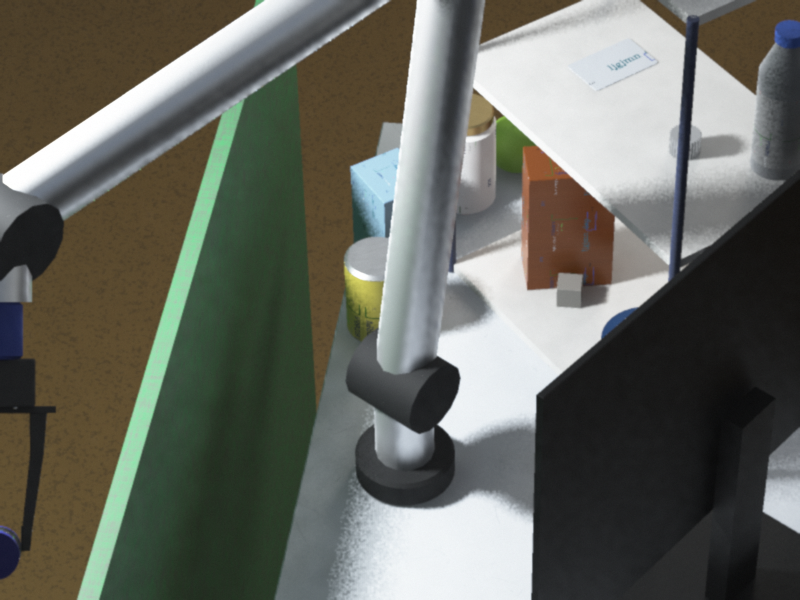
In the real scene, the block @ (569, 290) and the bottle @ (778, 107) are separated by forty-five centimetres, point to point.
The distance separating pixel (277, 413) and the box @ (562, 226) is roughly fifty-five centimetres.
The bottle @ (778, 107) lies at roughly two hundred sixty-six centimetres from the camera.
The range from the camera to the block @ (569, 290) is three hundred two centimetres.
